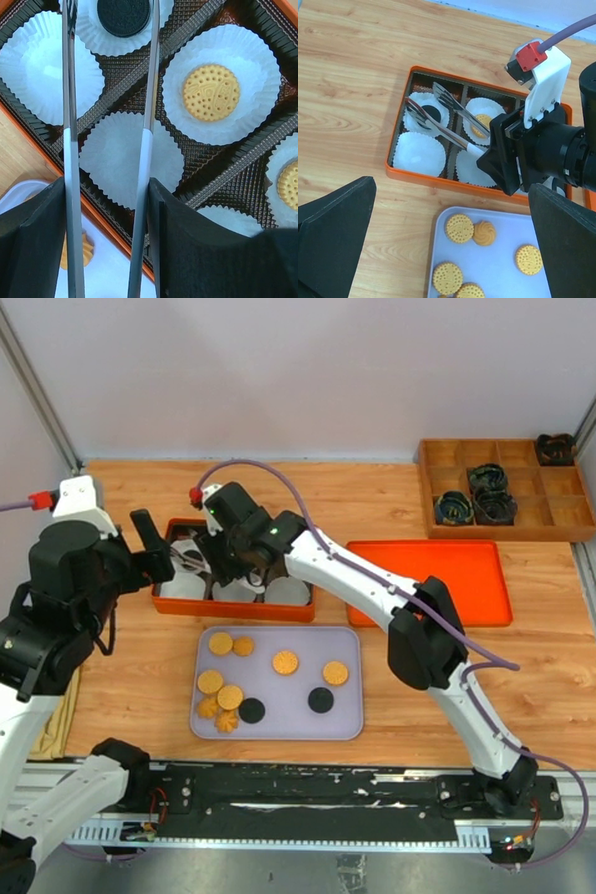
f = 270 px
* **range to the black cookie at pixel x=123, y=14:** 8.9 in
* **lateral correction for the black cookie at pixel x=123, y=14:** right: 0.4 in
